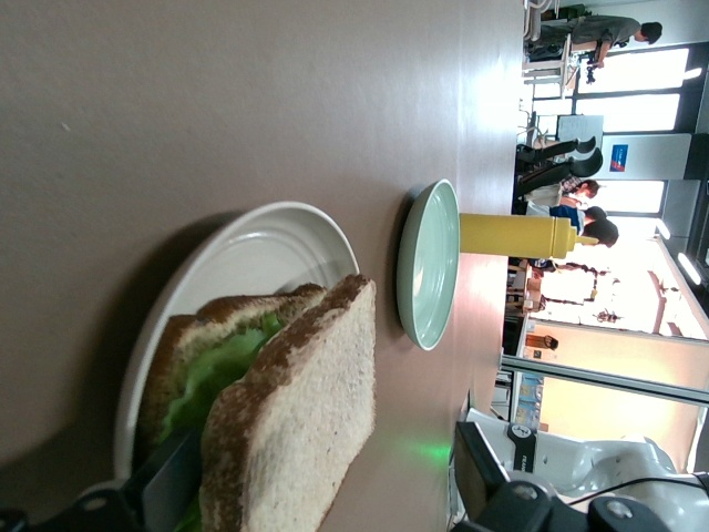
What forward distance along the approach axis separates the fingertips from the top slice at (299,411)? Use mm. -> Approx. 8mm.
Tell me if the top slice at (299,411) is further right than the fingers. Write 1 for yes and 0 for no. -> 0
